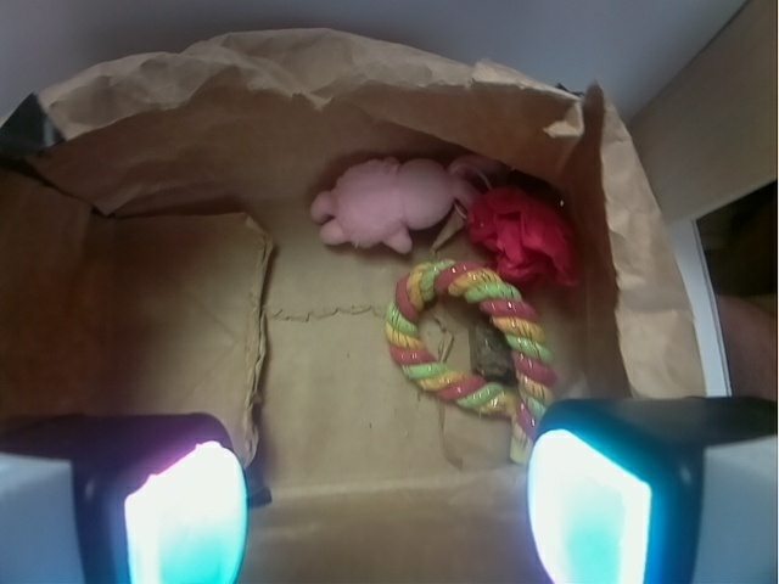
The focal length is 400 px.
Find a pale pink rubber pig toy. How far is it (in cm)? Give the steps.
Location: (386, 203)
Edge pixels: (310, 208), (470, 203)
Span in pixels = √((470 - 310)² + (208 - 203)²) = 160 px
Real span ≈ 9.0 cm
Distance from the camera = focal length · real span / span in pixels = 400 · 9.0 / 160 = 22.5 cm
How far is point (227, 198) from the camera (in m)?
0.237
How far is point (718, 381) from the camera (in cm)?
23.6
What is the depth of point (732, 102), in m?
0.188
